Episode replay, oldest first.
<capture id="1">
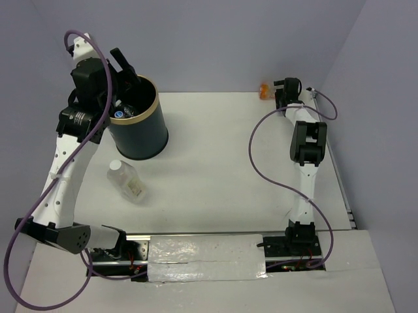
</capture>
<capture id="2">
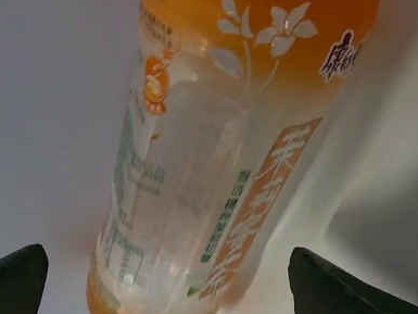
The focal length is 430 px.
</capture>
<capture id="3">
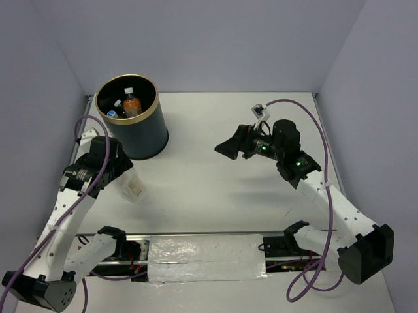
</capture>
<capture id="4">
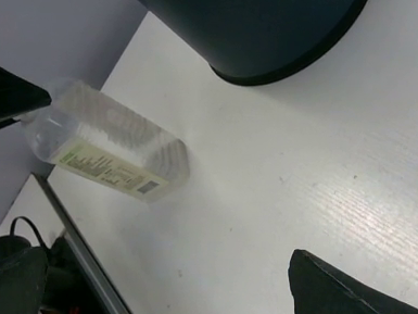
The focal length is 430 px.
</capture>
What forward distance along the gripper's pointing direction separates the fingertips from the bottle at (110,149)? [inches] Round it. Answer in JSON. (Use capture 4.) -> {"value_in": 10}
